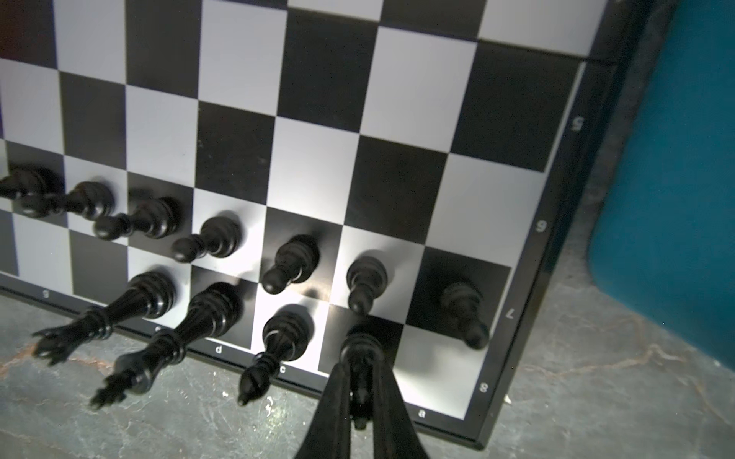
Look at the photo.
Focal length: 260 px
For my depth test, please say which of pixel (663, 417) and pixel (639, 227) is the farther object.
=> Pixel (663, 417)
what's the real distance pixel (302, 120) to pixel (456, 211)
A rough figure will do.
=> 6 cm
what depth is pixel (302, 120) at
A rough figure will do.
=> 9 cm
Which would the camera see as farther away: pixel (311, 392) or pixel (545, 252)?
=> Pixel (311, 392)
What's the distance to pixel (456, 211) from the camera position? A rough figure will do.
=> 9 cm
